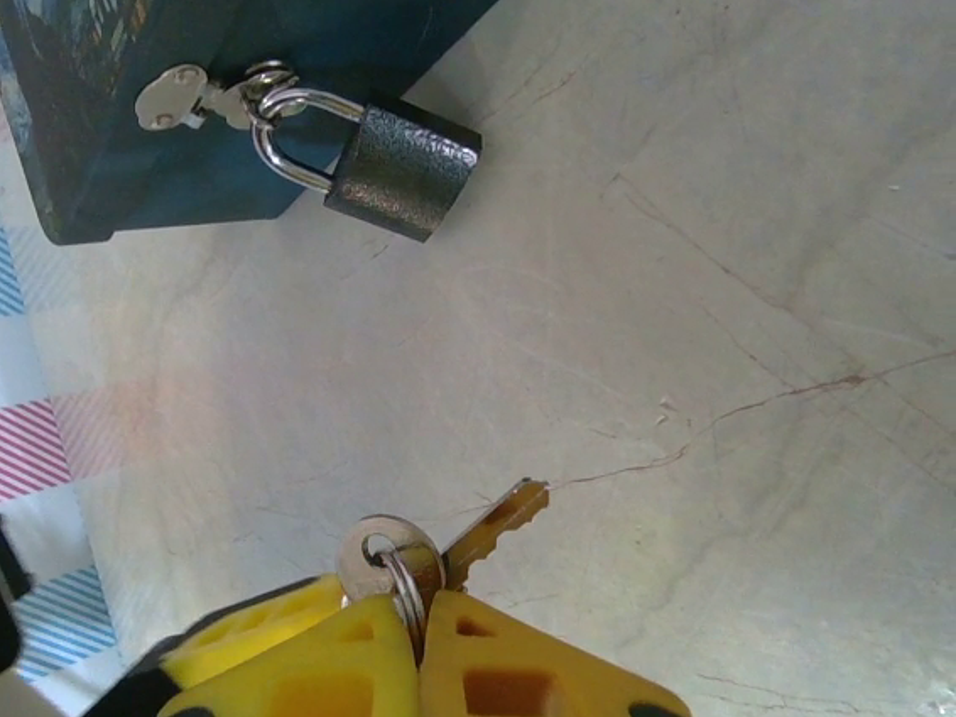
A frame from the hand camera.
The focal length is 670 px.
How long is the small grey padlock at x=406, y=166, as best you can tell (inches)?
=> 1.9 inches.
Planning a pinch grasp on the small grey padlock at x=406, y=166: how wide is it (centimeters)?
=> 2.9 centimeters.
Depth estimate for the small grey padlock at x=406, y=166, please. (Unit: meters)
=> 0.152 meters.
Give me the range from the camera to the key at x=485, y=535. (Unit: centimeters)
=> 10.4 centimeters.
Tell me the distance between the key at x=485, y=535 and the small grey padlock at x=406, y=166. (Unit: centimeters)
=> 8.8 centimeters.
